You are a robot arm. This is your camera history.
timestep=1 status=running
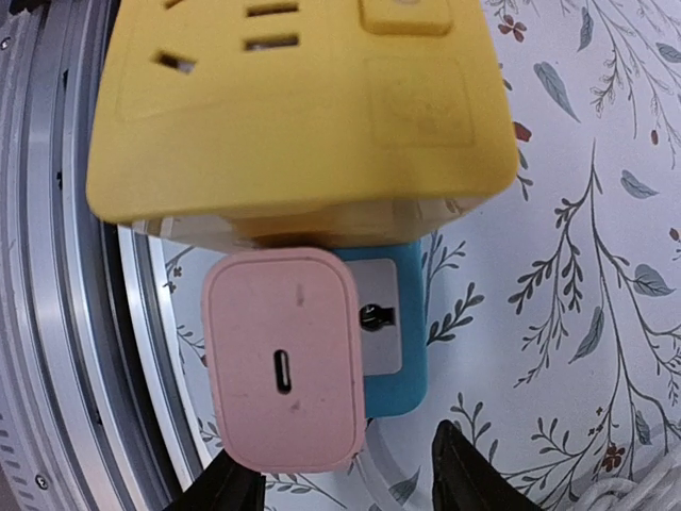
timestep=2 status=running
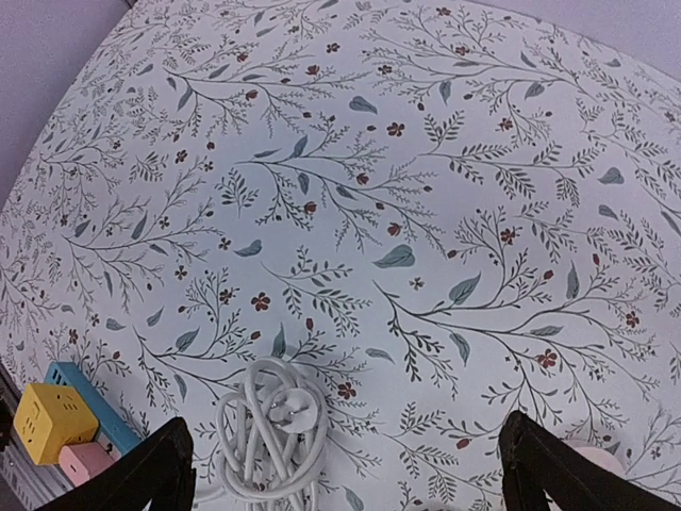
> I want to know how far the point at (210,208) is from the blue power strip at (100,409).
9.4 in
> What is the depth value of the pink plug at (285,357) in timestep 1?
2.3 in
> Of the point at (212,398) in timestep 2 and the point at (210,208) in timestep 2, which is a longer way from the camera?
the point at (210,208) in timestep 2
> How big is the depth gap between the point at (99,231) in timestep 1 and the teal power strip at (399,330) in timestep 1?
1.6 in
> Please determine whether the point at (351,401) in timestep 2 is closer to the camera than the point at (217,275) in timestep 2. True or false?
true
